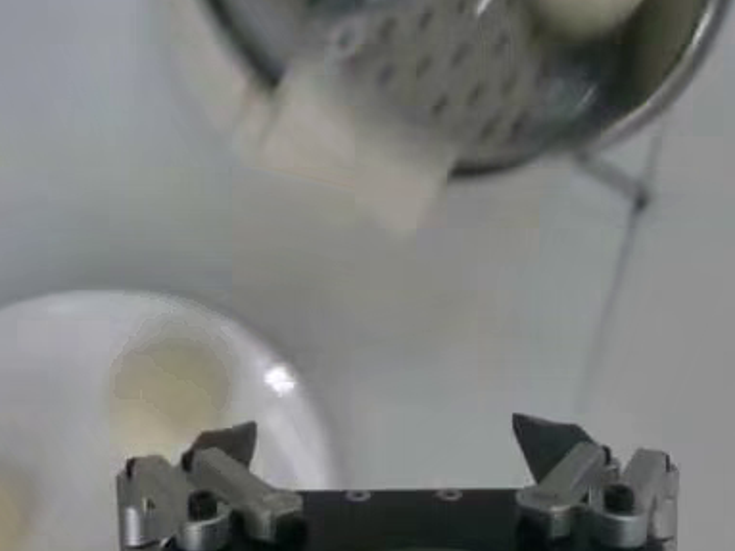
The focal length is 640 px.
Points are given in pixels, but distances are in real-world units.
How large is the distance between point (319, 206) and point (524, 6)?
19.8 cm

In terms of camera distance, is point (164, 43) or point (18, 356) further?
point (164, 43)

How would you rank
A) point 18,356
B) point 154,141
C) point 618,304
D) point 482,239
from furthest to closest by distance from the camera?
point 618,304, point 482,239, point 154,141, point 18,356

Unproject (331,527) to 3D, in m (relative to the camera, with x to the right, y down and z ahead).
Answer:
(-0.009, 0.061, 0.153)

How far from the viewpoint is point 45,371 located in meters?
0.396

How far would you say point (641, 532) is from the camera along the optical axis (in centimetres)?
14.7

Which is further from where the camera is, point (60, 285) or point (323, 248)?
point (323, 248)

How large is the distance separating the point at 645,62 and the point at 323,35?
0.567 ft

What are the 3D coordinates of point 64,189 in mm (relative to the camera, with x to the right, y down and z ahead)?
(-195, -55, 407)

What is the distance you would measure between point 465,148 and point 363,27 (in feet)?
0.275

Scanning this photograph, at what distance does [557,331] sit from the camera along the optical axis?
567 mm

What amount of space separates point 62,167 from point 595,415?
48.4 cm

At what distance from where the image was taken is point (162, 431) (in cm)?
42.8

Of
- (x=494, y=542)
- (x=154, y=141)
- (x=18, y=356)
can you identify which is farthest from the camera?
(x=154, y=141)

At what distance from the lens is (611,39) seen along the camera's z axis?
1.202ft

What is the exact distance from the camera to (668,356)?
0.614 metres

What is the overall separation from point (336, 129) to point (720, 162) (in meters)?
0.501

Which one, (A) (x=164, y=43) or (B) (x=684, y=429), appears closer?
(A) (x=164, y=43)

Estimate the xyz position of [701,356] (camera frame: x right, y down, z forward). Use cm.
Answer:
(32.9, 7.9, 62.5)

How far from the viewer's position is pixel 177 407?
431 mm

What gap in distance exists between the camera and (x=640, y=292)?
60.3 centimetres

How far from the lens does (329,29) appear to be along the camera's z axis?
1.046 feet
